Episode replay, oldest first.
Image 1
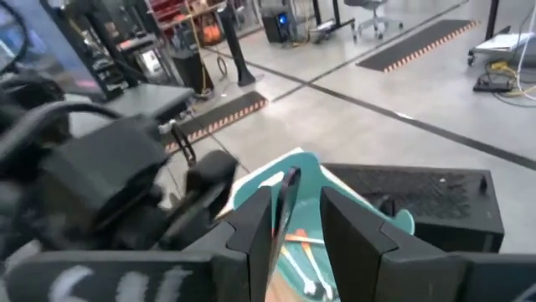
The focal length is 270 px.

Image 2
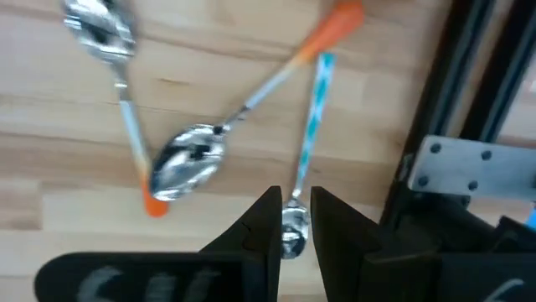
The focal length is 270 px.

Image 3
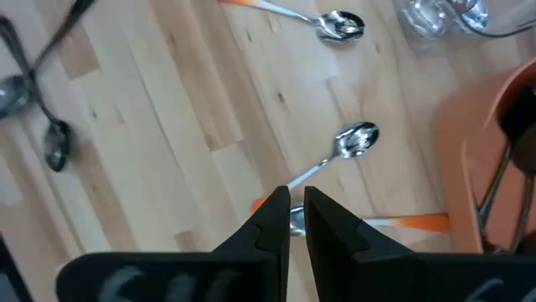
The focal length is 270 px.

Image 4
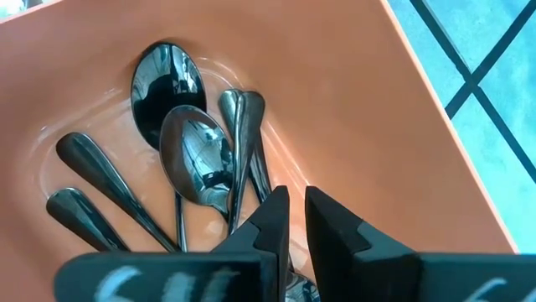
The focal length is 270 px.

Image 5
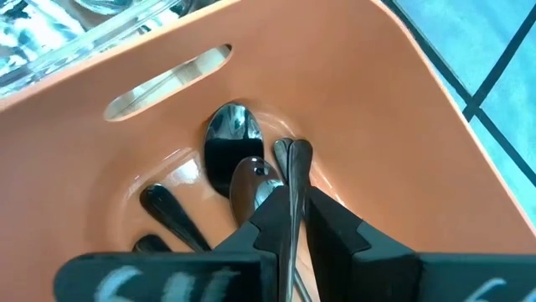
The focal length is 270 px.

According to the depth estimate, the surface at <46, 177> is 0.10 m from the camera.
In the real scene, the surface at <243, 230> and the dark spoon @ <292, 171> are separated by 0.14 m, point to point.
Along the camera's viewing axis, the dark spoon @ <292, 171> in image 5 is 0.21 m out.
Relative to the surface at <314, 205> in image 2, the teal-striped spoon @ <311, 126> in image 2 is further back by 0.13 m.
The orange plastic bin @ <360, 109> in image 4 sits 0.13 m from the camera.
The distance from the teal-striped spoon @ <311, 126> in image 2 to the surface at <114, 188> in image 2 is 0.16 m.
